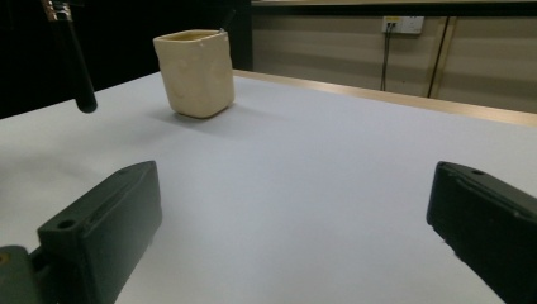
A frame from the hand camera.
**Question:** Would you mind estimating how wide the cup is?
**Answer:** 3.7 inches

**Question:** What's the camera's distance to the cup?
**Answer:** 13.4 inches

